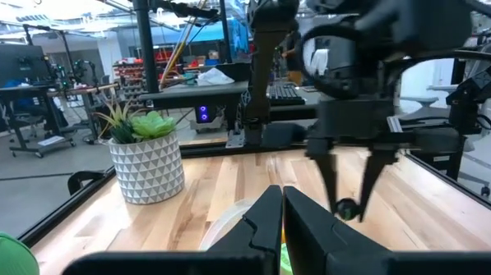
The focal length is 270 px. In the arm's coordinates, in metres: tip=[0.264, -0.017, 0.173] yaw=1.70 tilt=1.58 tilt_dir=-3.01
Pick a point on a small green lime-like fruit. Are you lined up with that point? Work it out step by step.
Small green lime-like fruit: at (14, 263)
Going straight down, the gripper lands: below the image
Gap right in the image ≈ -0.304 m
Gap up in the image ≈ 0.143 m
Image right, in the arm's axes = (cos(yaw), sin(yaw)) = (cos(1.70), sin(1.70)) = (-0.129, 0.992)
Image up, in the arm's axes = (-sin(yaw), cos(yaw)) = (-0.992, -0.129)
Move = gap right × image right + gap up × image up = -0.304 × (-0.129, 0.992) + 0.143 × (-0.992, -0.129) = (-0.103, -0.320) m
Goal = tip + move = (0.264, -0.017) + (-0.103, -0.320) = (0.161, -0.337) m
Length of the move = √((-0.103)² + (-0.320)²) = 0.336 m
Lined up (within 0.02 m)? 0.336 ≥ 0.02, so no
